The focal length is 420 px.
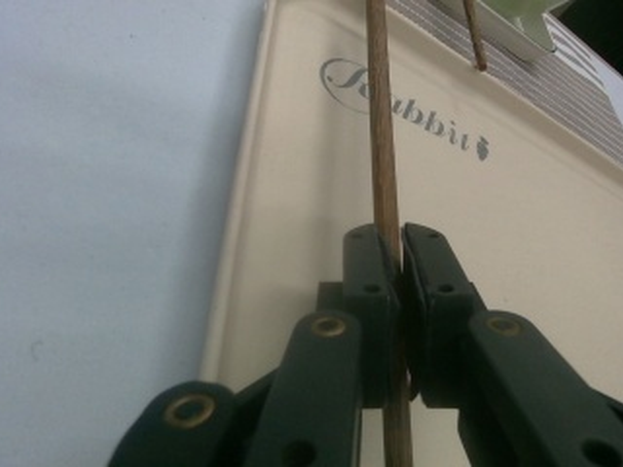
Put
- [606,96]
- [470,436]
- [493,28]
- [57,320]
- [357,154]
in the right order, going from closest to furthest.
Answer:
[470,436], [57,320], [357,154], [493,28], [606,96]

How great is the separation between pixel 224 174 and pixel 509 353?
0.309 ft

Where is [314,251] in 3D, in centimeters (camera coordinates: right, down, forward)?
(0.1, 0.6, 13.1)

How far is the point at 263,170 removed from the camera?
13.5 centimetres

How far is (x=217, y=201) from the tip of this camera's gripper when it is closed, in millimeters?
51

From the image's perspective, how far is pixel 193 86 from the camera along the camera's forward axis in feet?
0.450

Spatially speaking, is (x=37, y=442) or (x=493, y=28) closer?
(x=37, y=442)

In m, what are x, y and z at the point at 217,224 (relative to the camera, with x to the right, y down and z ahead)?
(-0.026, -0.002, 0.120)

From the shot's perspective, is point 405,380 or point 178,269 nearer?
point 405,380

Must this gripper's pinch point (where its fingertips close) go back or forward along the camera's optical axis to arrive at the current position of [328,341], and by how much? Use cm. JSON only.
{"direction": "back", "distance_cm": 4.6}

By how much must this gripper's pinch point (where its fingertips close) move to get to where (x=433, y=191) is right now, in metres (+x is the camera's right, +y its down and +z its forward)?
(0.032, -0.025, 0.065)

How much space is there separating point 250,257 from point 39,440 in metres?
0.059

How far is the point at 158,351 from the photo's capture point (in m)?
0.099

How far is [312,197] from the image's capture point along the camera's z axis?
0.140 meters

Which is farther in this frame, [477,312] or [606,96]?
[606,96]

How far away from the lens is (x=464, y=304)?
0.072 meters

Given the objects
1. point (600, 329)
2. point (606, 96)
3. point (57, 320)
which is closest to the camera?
point (57, 320)

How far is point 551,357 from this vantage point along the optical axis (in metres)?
0.059

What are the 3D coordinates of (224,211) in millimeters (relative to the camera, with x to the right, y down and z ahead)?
(-24, -6, 123)

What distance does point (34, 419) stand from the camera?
8.4 cm

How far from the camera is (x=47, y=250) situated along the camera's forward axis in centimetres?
9.7

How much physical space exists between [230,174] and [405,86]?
0.114m

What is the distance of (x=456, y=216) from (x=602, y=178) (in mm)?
188

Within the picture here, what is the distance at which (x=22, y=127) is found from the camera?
0.350ft

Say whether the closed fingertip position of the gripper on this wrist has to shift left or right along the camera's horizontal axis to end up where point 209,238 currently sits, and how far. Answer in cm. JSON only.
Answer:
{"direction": "left", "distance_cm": 4.8}

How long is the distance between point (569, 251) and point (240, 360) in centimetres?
19.2
